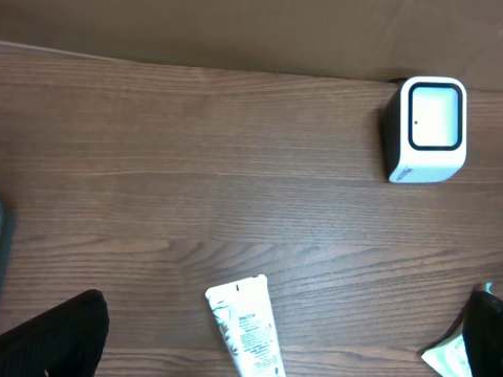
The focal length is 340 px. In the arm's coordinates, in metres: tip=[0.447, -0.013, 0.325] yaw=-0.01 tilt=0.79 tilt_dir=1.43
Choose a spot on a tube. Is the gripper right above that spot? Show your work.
Tube: pixel (240, 304)
Spot straight below the gripper: (243, 305)
Error right in the image: about -0.004 m
Error up in the image: about 0.002 m
Image right, in the arm's axes = (cos(yaw), sin(yaw)) = (cos(-0.01), sin(-0.01)) = (1.000, -0.010)
Image up, in the arm's axes = (-sin(yaw), cos(yaw)) = (0.010, 1.000)
Move = error right * image right + error up * image up = -0.004 * (1.000, -0.010) + 0.002 * (0.010, 1.000) = (-0.004, 0.002) m
Goal = tip + move = (0.447, -0.013) + (-0.004, 0.002) = (0.443, -0.011) m
Distance to move = sqrt((-0.004)^2 + 0.002^2) = 0.004 m
Lined up (within 0.02 m)? 0.004 < 0.02, so yes
